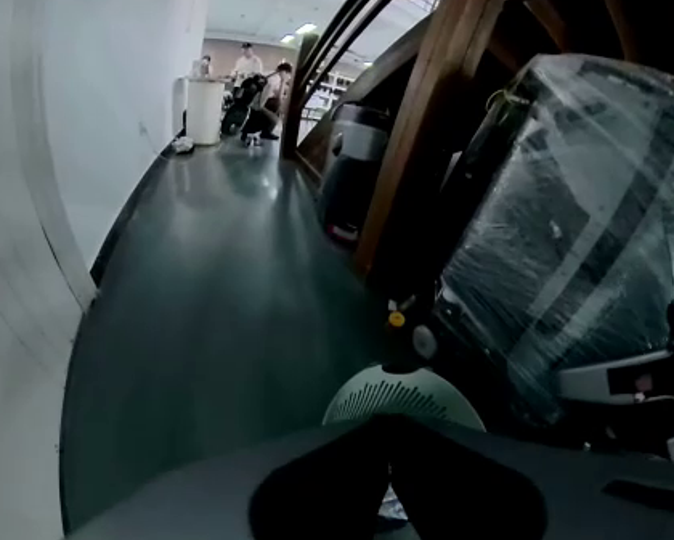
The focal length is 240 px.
Estimate how far from the lens the point at <369, 156> is. Measure in centimeters. Answer: 110
The point at <296, 139>: less than 150 centimetres from camera? (yes/no) Answer: No
What depth does the camera see the point at <260, 230> at? Measure in centimeters. Answer: 132
Say the depth of the point at <504, 198>. Measure in centimeters. Answer: 50
Give the depth of the point at <576, 180> relative to the camera. Measure in centimeters. Answer: 34
